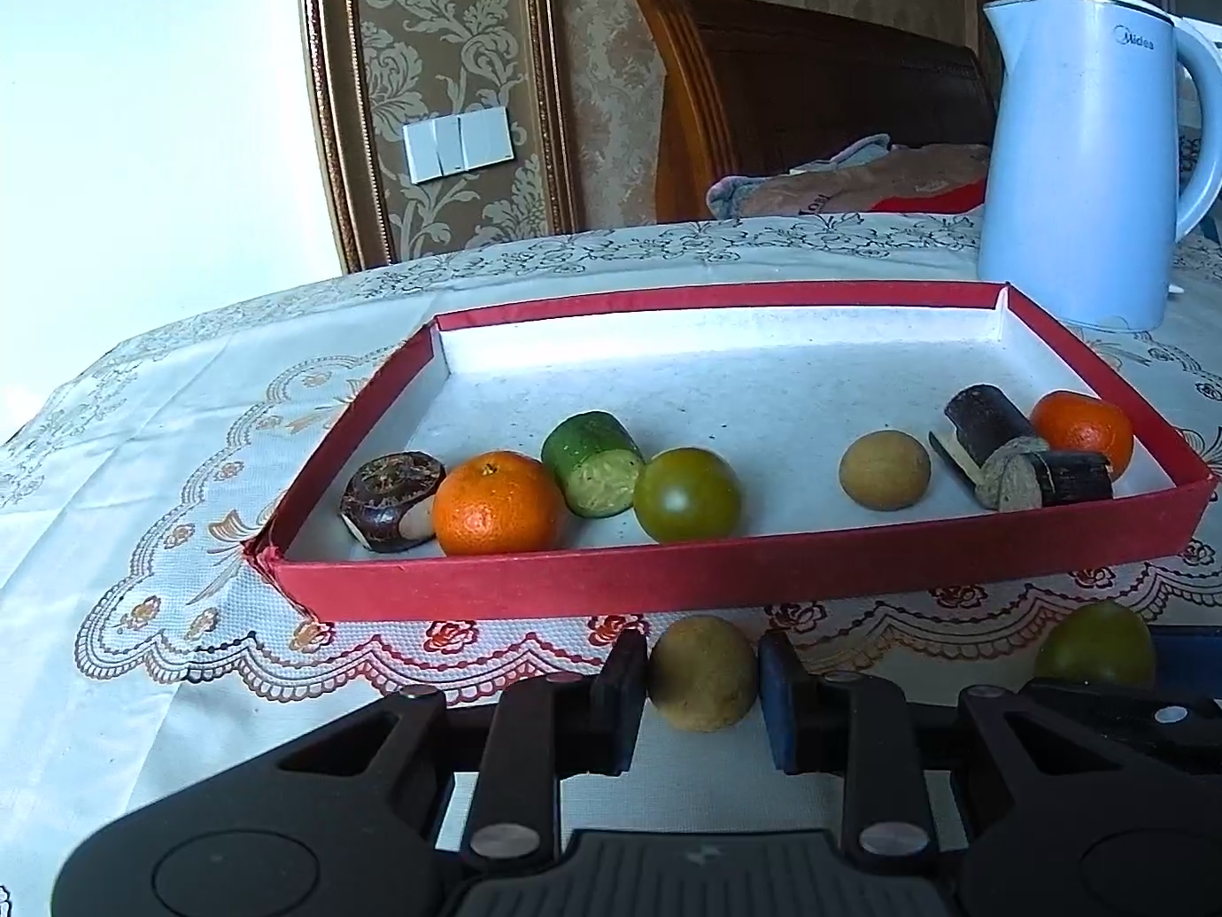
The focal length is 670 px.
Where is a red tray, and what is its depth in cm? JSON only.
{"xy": [727, 580], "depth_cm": 18.4}
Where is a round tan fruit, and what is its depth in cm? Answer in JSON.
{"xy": [702, 673], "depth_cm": 14.1}
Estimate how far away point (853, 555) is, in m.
0.18
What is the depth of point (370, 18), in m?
0.65
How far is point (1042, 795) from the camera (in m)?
0.06
